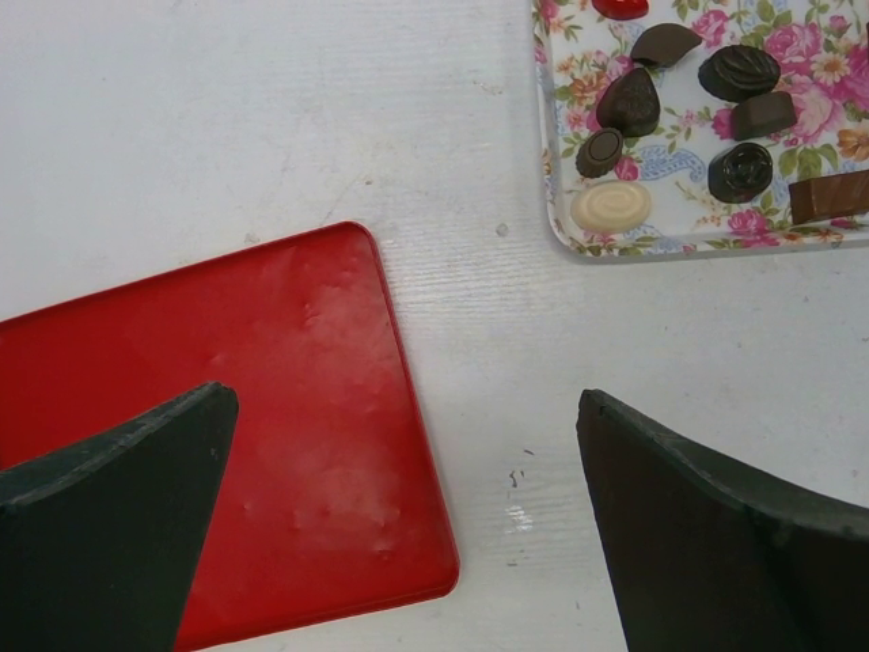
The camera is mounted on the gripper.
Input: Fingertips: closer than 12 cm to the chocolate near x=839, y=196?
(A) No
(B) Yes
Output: A
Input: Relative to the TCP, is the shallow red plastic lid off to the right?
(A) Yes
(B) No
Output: B
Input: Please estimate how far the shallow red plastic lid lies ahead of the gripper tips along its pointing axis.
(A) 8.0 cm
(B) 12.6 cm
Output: B
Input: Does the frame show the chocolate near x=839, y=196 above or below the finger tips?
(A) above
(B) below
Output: A
